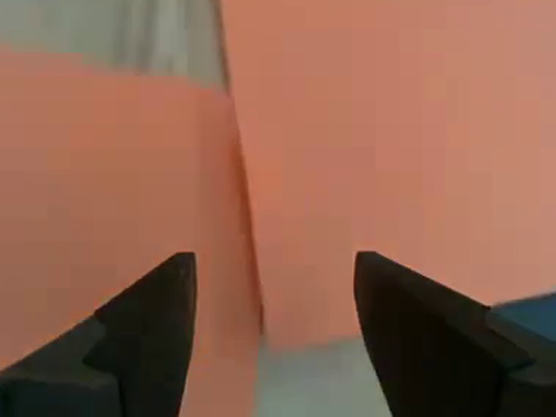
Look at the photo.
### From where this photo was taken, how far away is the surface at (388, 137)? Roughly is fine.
16 cm.

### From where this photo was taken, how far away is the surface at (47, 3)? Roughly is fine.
12 cm.

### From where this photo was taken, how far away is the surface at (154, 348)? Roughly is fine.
7 cm.

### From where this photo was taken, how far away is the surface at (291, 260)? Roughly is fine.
15 cm.

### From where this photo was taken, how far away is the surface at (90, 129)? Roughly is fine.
13 cm.

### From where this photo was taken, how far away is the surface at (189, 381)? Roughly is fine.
13 cm.

